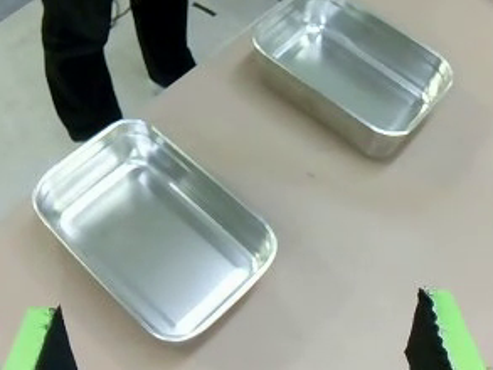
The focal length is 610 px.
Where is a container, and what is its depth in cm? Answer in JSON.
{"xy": [369, 81], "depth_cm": 61.7}
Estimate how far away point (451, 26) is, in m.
0.676
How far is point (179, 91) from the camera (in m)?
0.611
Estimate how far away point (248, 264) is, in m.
0.507
